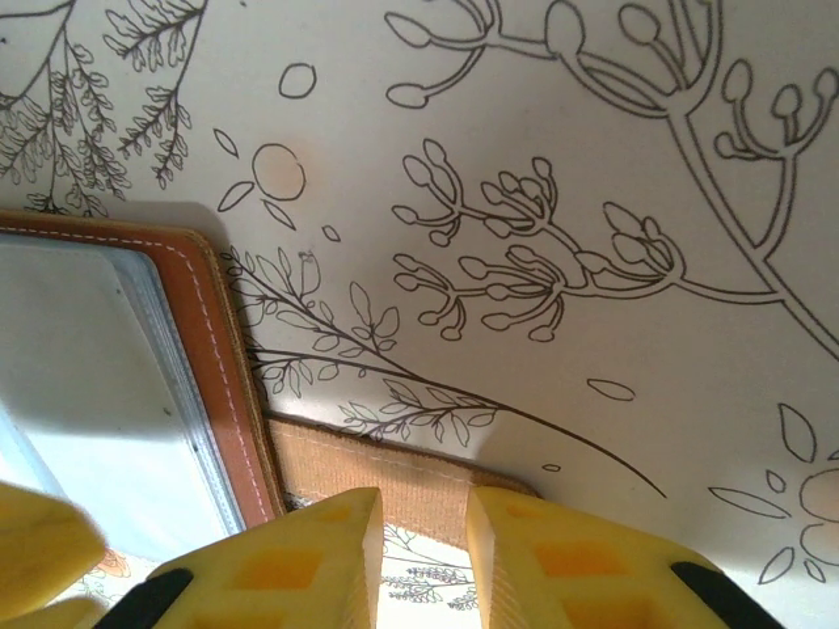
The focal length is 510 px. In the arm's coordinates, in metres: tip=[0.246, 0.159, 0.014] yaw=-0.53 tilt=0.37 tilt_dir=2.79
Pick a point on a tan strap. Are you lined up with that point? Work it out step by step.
Tan strap: pixel (393, 478)
Going straight down, the gripper lands at: (439, 486)
Error right in the picture: about -0.009 m
Error up in the picture: about -0.001 m
Picture right, in the arm's axes = (cos(yaw), sin(yaw)) = (cos(-0.53), sin(-0.53)) = (0.863, -0.506)
Picture up, in the arm's axes = (-sin(yaw), cos(yaw)) = (0.506, 0.863)
Move = error right * picture right + error up * picture up = -0.009 * (0.863, -0.506) + (-0.001) * (0.506, 0.863) = (-0.008, 0.004) m
Goal = tip + move = (0.246, 0.159) + (-0.008, 0.004) = (0.238, 0.163) m
Length of the move = sqrt((-0.008)^2 + 0.004^2) = 0.009 m
Lined up (within 0.02 m)? 0.009 < 0.02, so yes
